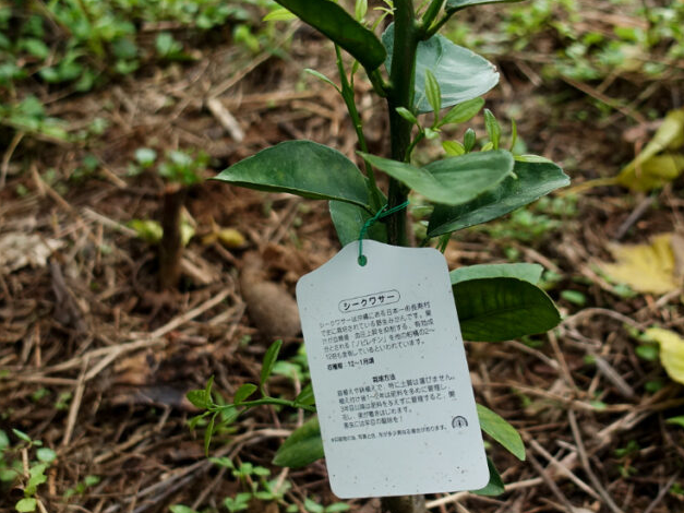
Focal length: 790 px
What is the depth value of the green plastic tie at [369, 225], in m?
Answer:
Roughly 0.329 m.
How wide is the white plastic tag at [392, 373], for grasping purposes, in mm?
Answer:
Best guess: 62 mm.
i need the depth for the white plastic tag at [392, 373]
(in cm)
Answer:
I'd estimate 32.7 cm.
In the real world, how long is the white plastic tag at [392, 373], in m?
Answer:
About 0.105 m, I think.
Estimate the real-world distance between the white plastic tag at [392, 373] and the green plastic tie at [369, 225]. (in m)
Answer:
It's about 0.062 m.
